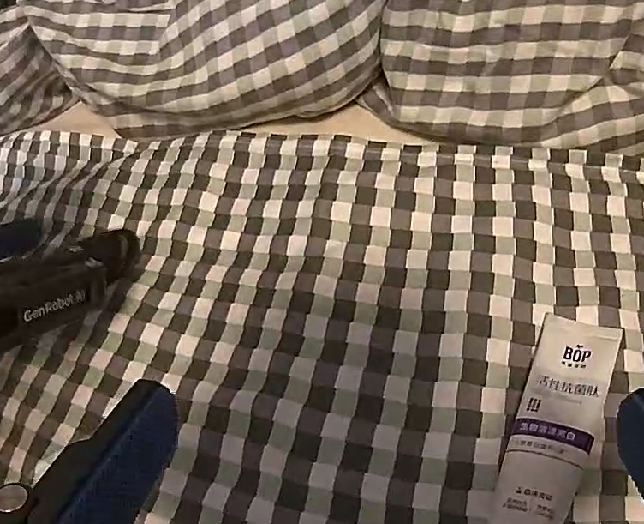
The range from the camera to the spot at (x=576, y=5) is 21.2 cm.
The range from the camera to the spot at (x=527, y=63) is 23.6 cm.
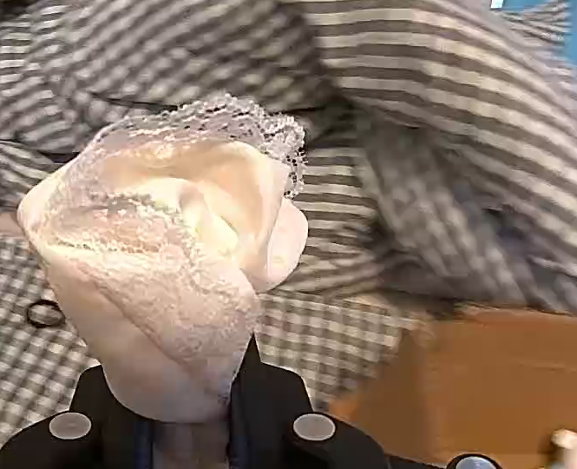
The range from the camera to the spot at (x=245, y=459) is 7.8 cm.
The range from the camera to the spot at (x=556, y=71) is 38.0 cm.
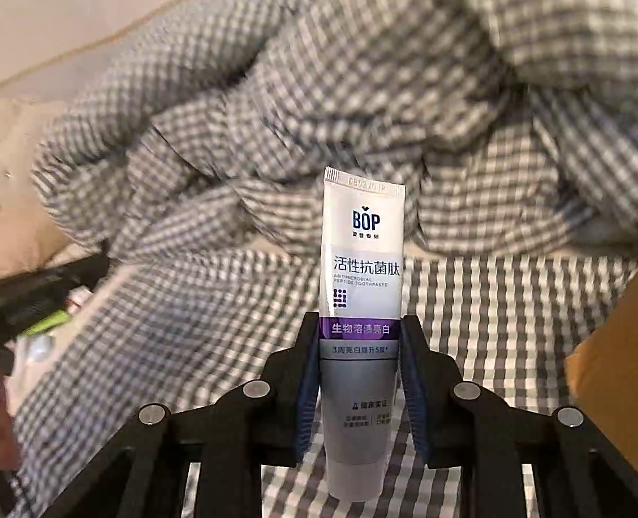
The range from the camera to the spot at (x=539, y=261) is 33.0 cm.
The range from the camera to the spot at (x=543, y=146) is 29.3 cm.
